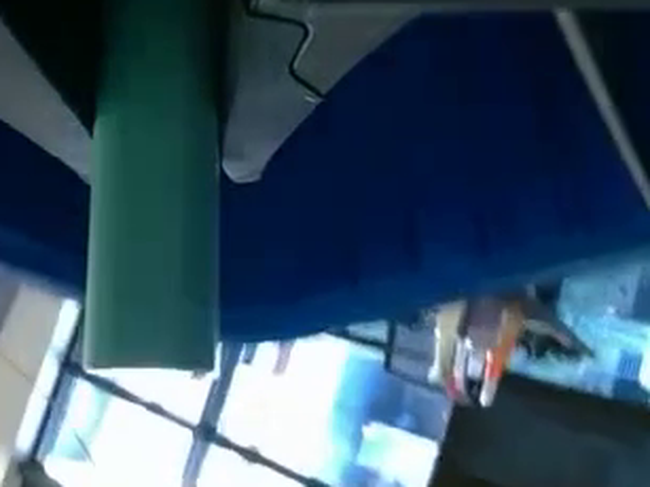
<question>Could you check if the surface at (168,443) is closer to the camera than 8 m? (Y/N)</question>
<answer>Y</answer>
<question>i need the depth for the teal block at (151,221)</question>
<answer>0.08 m</answer>
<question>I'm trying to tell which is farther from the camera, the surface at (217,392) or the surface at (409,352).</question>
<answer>The surface at (217,392)</answer>
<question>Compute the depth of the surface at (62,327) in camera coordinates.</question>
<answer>3.90 m</answer>
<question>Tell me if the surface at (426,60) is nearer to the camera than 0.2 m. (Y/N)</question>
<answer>N</answer>
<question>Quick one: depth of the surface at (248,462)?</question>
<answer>3.61 m</answer>
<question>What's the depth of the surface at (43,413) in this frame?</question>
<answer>3.99 m</answer>
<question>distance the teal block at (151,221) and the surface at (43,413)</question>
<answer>4.39 m</answer>
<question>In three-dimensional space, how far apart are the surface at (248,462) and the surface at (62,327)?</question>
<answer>1.36 m</answer>
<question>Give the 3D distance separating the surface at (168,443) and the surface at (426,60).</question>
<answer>3.78 m</answer>
